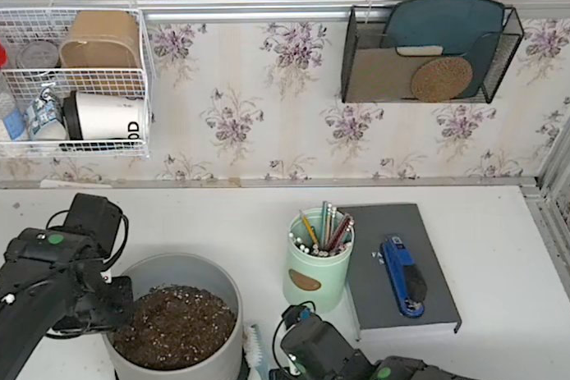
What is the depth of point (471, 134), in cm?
120.1
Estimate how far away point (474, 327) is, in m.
0.998
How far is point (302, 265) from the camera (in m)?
0.935
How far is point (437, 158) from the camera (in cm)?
124.3
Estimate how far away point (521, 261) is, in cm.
110.7
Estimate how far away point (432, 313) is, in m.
0.984
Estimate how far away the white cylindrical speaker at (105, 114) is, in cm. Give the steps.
Edge pixels: (62, 114), (148, 114)
Physical size ≈ 13.1 cm
Size in the image = 148 − 62 = 86 px
Focal length ≈ 600 px
Distance = focal length × physical size ÷ size in the image = 600 × 13.1 ÷ 86 = 91.4 cm
